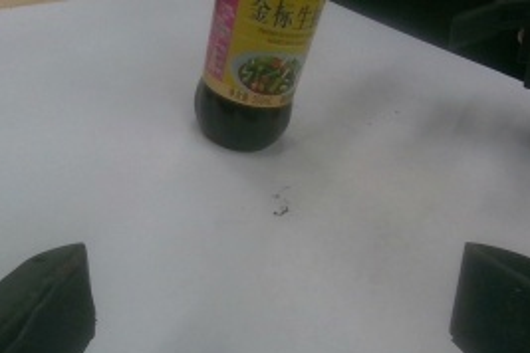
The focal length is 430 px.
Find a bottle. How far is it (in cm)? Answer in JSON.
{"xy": [263, 28], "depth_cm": 22.8}
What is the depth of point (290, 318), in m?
0.204
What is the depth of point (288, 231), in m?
0.245
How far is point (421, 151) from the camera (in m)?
0.345
